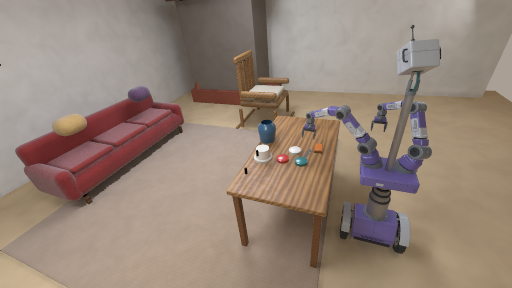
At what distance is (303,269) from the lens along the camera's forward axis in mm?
1982

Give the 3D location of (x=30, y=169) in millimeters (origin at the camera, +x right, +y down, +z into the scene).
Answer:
(-2785, 315, 2743)

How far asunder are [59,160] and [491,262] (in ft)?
15.78

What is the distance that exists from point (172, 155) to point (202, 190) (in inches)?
45.38

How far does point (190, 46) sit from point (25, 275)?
4.80 metres

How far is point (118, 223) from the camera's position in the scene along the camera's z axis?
2.61 meters

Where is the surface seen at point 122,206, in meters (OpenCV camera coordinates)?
(-1.711, 0.801, 2.847)

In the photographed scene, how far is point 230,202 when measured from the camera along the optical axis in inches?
108.09

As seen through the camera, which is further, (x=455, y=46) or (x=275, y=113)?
(x=455, y=46)

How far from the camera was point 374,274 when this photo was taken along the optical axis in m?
1.91

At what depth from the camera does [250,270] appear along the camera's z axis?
2015 mm

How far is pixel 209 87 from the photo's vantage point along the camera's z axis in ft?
18.63

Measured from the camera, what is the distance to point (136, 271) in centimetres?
209.9

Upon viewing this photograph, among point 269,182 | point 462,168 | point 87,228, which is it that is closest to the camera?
point 269,182

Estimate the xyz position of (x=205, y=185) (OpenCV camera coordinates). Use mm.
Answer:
(-694, 571, 3054)

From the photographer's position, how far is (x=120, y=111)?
12.413 ft

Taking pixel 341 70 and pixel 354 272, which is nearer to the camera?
pixel 354 272

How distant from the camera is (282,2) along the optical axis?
5.12 metres

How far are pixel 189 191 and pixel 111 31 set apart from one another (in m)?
3.79

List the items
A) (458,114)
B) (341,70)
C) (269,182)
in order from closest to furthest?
1. (269,182)
2. (458,114)
3. (341,70)

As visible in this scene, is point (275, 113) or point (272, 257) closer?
point (272, 257)

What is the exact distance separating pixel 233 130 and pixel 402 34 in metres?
4.05

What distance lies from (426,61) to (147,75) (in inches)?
219.52
